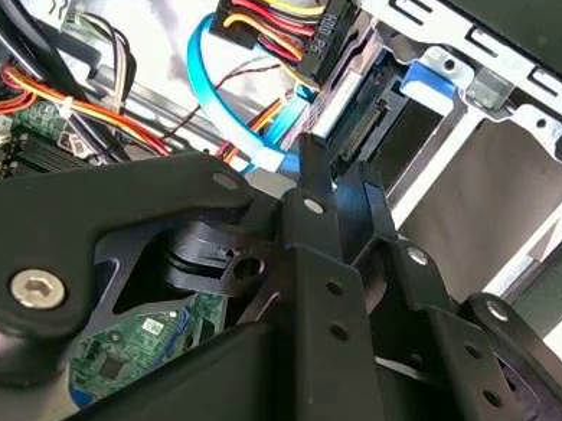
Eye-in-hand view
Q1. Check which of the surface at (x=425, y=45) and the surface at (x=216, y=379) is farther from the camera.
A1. surface at (x=425, y=45)

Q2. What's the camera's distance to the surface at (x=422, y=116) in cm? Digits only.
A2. 18.6

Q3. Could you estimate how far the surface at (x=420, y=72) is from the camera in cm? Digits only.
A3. 17.4

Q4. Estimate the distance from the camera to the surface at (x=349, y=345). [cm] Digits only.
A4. 8.2

